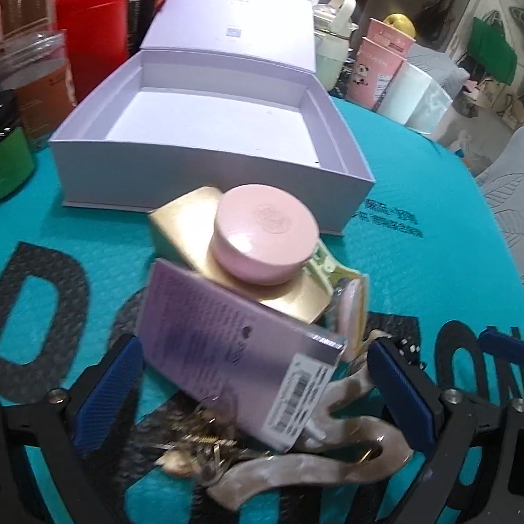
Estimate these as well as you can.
**How wide should I open the fingers to get around the round pink jar? Use a full sentence.**
A grasp on the round pink jar requires a jaw opening of about 4.7 cm.

**the gold box @ (190, 227) vs the round pink jar, which is further away
Use a full sentence.**
When the gold box @ (190, 227) and the round pink jar are compared by camera distance, the farther is the gold box.

**Which of these two is further from the camera: the open lilac box @ (208, 177), the lilac carton? Use a full sentence.**
Given the open lilac box @ (208, 177) and the lilac carton, the farther one from the lens is the open lilac box.

